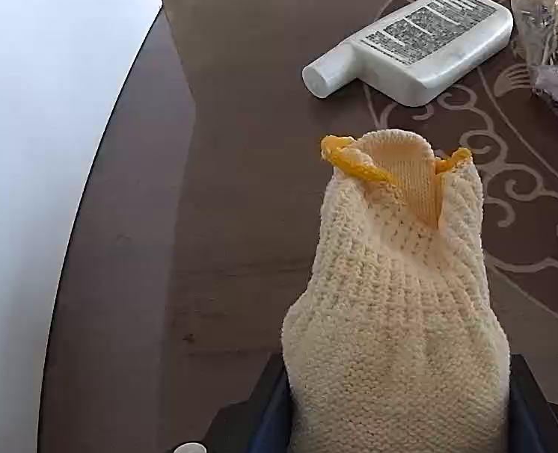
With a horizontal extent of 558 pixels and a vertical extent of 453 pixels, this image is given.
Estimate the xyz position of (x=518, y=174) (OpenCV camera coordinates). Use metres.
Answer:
(0.092, -0.021, 0.161)

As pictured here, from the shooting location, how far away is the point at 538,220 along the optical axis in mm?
149

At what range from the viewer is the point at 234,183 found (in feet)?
0.590

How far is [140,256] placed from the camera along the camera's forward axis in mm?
169

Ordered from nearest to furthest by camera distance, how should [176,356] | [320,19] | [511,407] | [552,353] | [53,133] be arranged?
1. [511,407]
2. [552,353]
3. [176,356]
4. [53,133]
5. [320,19]

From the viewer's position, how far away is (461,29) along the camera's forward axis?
7.55 inches

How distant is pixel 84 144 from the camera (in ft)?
0.632

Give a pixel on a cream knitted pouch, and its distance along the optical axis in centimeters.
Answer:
[397,329], 9.5 centimeters

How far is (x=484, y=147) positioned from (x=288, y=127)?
0.268 ft

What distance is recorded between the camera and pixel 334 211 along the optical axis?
112 millimetres

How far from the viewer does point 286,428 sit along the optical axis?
0.098 m

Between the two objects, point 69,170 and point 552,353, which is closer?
point 552,353

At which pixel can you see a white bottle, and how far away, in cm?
(419, 45), 18.8 cm

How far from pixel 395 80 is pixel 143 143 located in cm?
11.4

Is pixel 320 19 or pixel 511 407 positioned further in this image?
pixel 320 19

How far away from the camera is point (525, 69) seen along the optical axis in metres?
0.195

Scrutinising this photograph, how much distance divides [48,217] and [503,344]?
0.160 metres

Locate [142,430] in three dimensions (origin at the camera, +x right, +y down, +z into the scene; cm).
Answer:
(-4.7, 6.3, 13.3)

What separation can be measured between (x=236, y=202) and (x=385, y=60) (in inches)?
3.32
